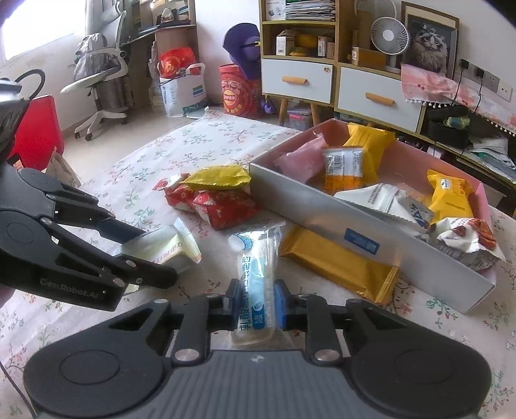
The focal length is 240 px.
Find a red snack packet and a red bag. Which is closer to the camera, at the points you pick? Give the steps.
Red snack packet: at (223, 208), depth ≈ 21.3 cm
Red bag: at (178, 58), depth ≈ 121.1 cm
Comparison: 21.3 < 121.1
Answer: red snack packet
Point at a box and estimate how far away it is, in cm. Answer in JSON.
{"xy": [362, 57], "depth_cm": 71.1}
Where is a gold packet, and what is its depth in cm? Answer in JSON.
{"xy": [373, 279], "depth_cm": 16.7}
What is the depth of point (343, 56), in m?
0.785
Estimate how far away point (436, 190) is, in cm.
22.3
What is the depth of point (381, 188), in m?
0.179
